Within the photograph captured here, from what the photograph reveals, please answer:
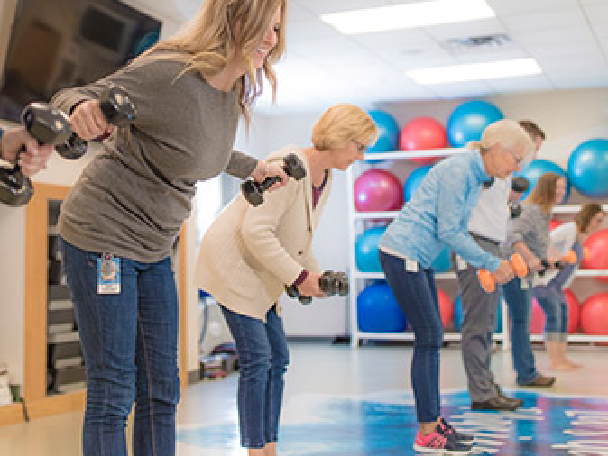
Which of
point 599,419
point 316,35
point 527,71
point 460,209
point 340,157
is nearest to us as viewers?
point 340,157

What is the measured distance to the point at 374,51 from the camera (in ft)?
26.5

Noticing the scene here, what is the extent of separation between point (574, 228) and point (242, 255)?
467cm

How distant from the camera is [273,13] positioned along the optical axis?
213cm

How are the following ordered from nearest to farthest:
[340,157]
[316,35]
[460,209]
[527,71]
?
1. [340,157]
2. [460,209]
3. [316,35]
4. [527,71]

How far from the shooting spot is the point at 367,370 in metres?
7.26

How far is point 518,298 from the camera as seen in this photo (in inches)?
232

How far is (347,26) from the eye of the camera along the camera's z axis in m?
7.25

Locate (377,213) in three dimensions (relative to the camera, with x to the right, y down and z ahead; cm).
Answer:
(82, -16, 984)

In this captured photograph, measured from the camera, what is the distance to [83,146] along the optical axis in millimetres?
1559

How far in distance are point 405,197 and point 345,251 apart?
4.32 feet

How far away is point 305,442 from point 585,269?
19.9 feet

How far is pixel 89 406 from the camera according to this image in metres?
1.96

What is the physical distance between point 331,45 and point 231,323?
525 cm

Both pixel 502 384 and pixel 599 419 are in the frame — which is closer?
pixel 599 419

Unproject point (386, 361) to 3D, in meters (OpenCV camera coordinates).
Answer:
(0.75, 1.21, 8.02)

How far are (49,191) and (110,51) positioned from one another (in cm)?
114

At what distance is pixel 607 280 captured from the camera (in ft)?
32.1

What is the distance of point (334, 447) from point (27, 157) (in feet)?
9.31

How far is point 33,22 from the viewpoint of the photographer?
506cm

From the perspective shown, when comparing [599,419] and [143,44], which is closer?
[599,419]

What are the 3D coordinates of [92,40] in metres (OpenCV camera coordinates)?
(-1.38, -1.23, 5.57)

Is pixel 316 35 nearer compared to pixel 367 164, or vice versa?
pixel 316 35
